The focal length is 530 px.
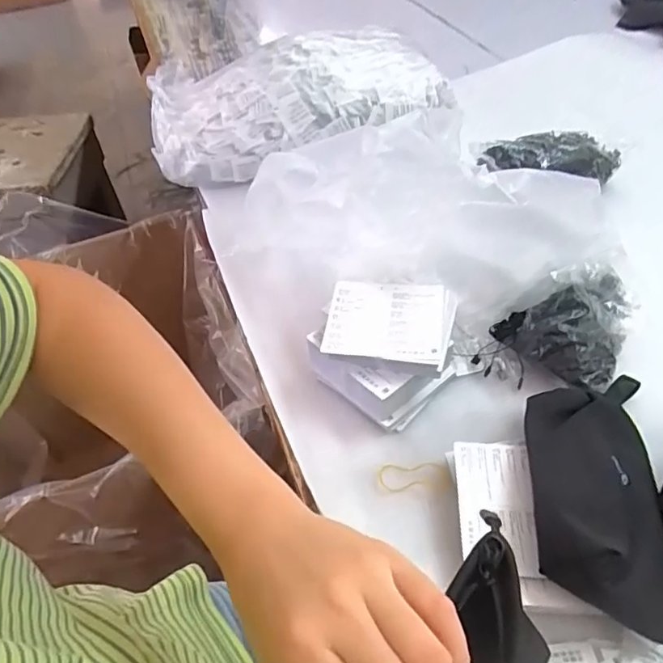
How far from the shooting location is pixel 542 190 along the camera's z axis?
1.546 ft

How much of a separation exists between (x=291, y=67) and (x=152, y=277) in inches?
18.49

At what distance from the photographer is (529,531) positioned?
37.6cm

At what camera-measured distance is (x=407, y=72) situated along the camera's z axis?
74.6 centimetres

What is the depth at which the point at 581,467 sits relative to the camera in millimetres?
376

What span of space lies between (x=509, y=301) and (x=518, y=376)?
0.070 m

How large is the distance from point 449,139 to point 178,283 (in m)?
0.569

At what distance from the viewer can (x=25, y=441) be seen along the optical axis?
38.65 inches

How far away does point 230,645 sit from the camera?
396mm

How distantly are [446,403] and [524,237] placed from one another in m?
0.164

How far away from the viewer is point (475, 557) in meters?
0.241

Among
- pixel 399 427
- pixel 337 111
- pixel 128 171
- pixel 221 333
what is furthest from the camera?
pixel 128 171

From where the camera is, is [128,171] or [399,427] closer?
[399,427]

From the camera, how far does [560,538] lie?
334 millimetres

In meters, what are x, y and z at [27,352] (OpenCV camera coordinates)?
(-0.171, 0.012, 0.300)

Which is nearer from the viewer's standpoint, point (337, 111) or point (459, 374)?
point (459, 374)

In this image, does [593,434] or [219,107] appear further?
[219,107]

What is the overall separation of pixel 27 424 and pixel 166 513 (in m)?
0.460

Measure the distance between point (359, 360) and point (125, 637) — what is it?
26.2 centimetres

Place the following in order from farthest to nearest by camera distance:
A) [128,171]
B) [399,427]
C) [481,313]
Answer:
[128,171] → [481,313] → [399,427]

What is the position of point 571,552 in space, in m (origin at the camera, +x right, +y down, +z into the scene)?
(0.147, 0.136, 0.327)

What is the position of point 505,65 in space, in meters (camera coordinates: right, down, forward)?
(0.304, -0.462, 0.946)

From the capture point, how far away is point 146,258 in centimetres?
101.2
